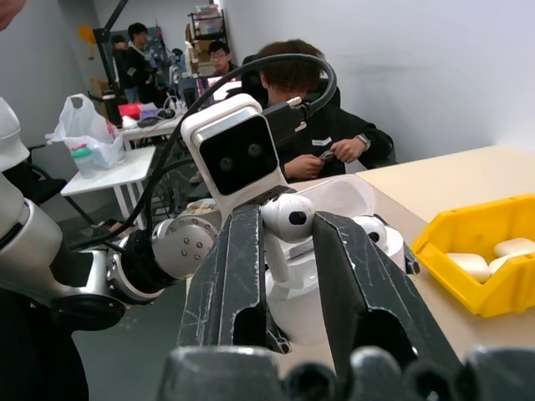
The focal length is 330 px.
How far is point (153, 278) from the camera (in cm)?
29.8
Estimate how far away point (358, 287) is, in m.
0.063
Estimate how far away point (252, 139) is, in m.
0.183
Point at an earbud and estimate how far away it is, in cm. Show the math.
Pixel: (288, 213)
Opposite edges: (279, 195), (301, 240)
Span in pixels = √((301 - 279)² + (240 - 195)²) = 50 px
Physical span ≈ 1.5 cm
Distance = focal length × physical span / span in pixels = 330 × 1.5 / 50 = 9.9 cm
